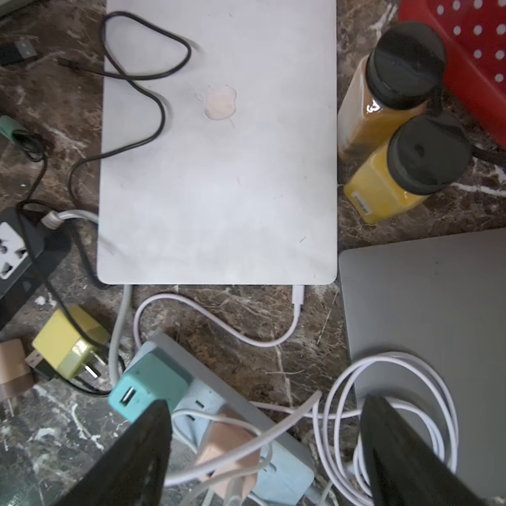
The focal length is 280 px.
Shift needed to aim at the silver laptop seen at column 219, row 176, excluding any forward motion, in cm? Answer: 4.4 centimetres to the left / 3.1 centimetres up
From the fingertips, how far forward (along the gripper axis) is the silver laptop seen at column 219, row 176, in cm? Answer: 19.2 centimetres
